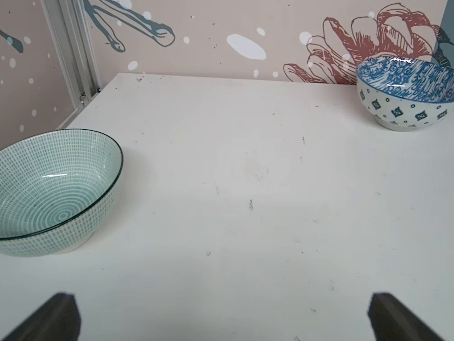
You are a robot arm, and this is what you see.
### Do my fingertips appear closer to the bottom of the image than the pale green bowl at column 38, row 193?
Yes.

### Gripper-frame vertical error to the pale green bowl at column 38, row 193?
Go 7.0 cm down.

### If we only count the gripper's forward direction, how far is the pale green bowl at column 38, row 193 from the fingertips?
About 14.6 cm, forward only.

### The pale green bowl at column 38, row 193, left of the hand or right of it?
The pale green bowl at column 38, row 193? left.

